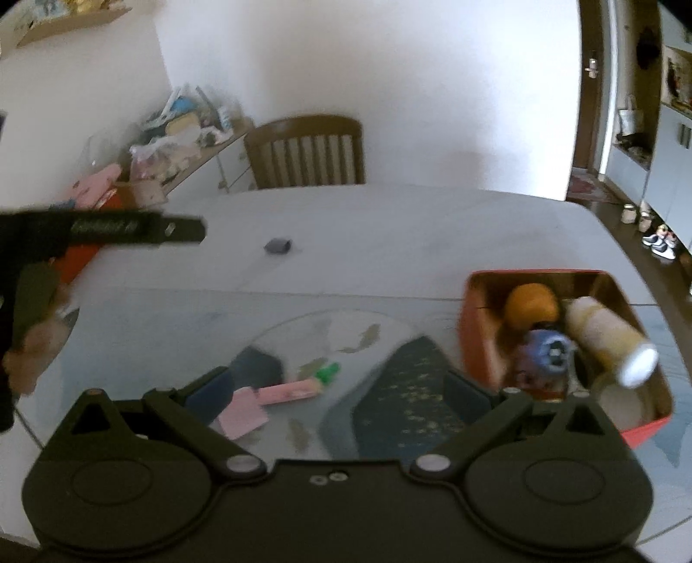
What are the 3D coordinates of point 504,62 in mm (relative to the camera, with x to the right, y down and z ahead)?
(574, -809, 785)

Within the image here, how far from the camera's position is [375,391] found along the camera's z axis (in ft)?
0.94

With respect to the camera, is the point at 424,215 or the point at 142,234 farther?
the point at 424,215

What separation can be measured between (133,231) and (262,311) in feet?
0.82

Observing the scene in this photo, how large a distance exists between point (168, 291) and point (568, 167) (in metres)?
1.40

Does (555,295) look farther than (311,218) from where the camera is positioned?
No

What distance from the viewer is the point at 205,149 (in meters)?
0.94

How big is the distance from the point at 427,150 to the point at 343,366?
1053 millimetres

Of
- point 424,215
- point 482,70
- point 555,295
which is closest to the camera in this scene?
point 555,295

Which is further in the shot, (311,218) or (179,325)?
(311,218)

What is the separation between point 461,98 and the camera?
3.044ft

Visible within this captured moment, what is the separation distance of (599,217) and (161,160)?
253.7cm

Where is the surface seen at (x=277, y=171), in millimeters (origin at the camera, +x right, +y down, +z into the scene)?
(-246, -496, 1201)

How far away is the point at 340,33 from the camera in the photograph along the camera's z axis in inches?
33.07

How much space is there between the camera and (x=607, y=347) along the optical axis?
0.21 metres

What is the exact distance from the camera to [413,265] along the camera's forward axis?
0.41m

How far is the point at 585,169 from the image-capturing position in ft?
7.19

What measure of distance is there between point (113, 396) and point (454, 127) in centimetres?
123.7

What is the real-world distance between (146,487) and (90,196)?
2.556ft

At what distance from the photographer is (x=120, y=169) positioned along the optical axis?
62.9cm

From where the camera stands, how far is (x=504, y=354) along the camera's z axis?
0.29 metres

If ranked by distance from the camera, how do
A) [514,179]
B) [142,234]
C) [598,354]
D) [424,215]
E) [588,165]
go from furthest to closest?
[588,165]
[514,179]
[424,215]
[598,354]
[142,234]

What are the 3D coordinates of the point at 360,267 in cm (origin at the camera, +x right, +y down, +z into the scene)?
(2.9, -3.8, 41.8)
